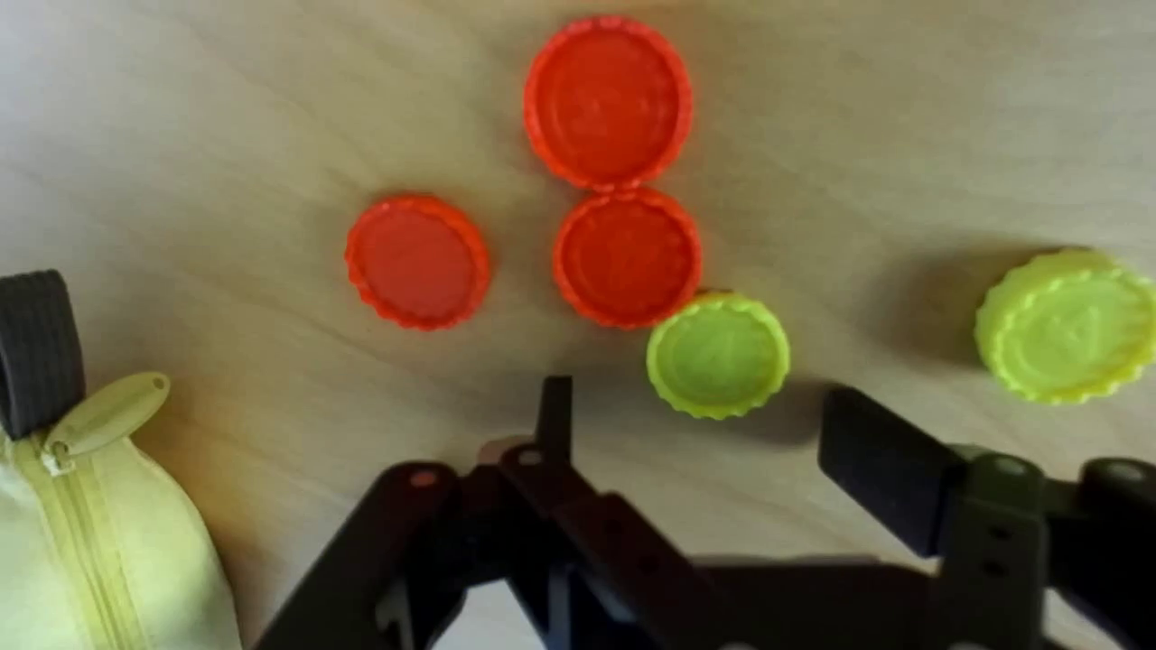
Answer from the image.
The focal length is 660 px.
From the viewpoint of this photo, the pale yellow zipped pouch is 6.6 inches away.
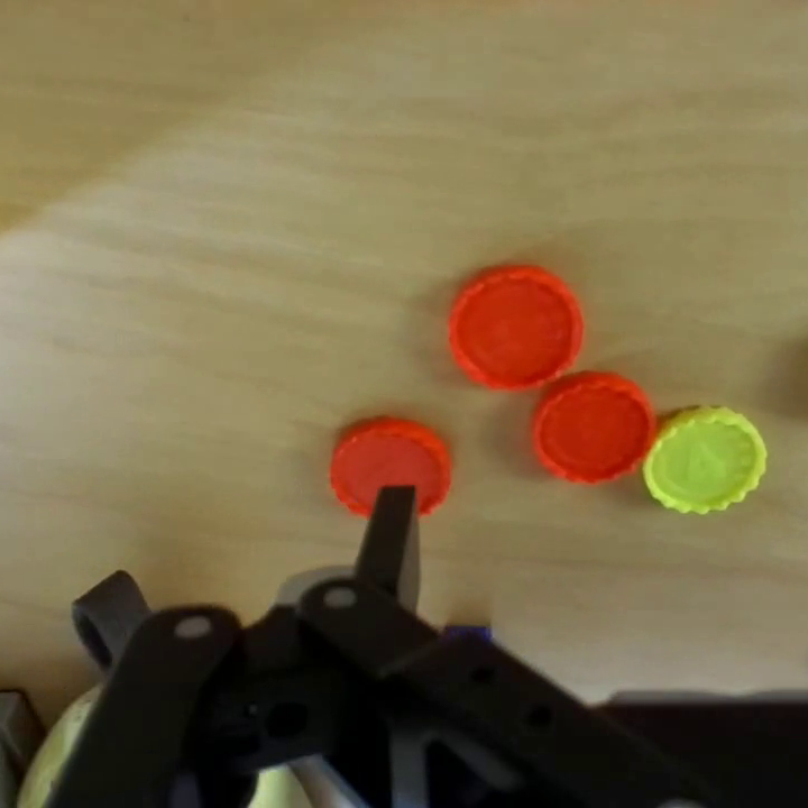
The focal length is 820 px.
From the viewpoint of this photo, the red chip is 8.3 inches away.
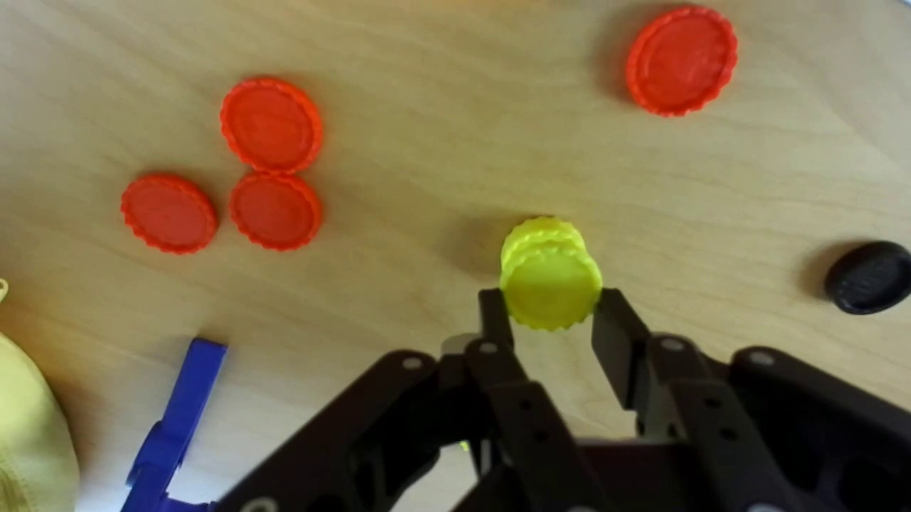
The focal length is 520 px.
From the viewpoint of this photo, the yellow chip is 6.3 inches away.
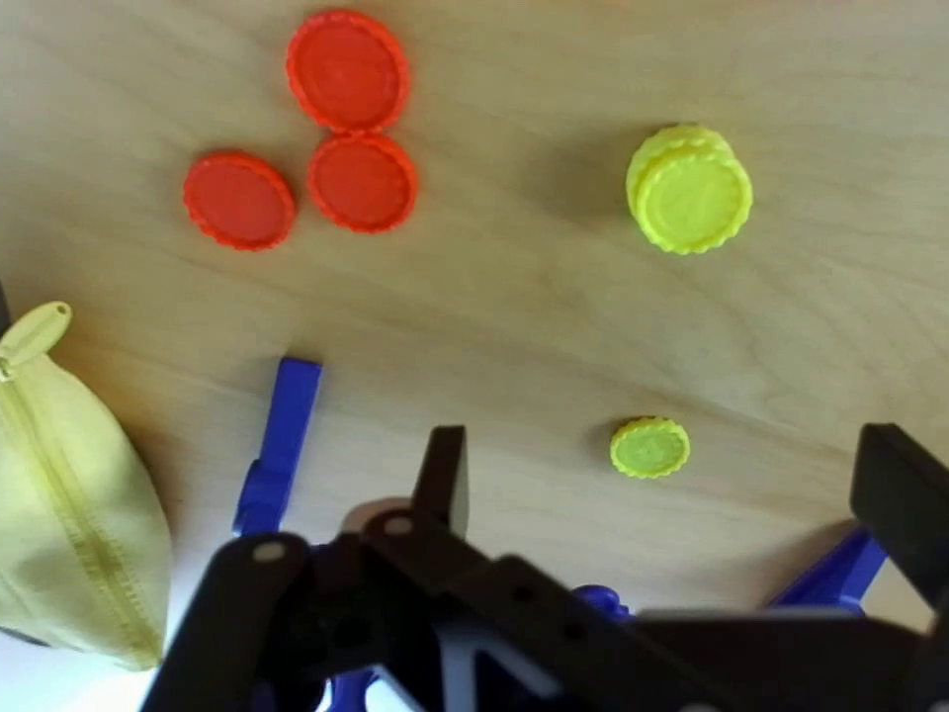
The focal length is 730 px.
From the viewpoint of this photo, the lone round yellow plastic chip is 11.6 inches away.
